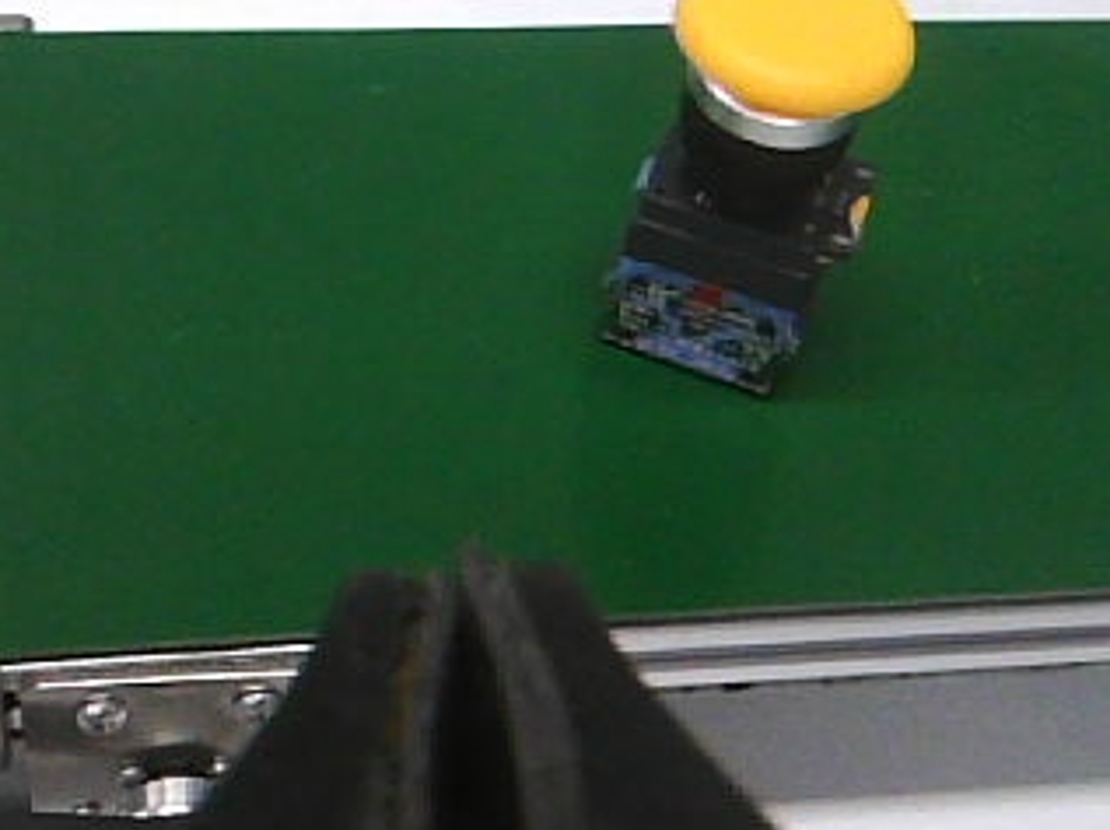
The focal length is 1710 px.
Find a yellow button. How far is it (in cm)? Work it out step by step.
Location: (796, 29)
Edges: (677, 31), (912, 31)
Size in the image = 912 - 677 = 235 px
True size ~ 3.7 cm
Depth = focal length * true size / size in the image = 1710 * 3.7 / 235 = 26.9 cm
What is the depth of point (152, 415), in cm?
30.1
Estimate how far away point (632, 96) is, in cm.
36.8
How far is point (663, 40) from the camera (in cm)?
38.1
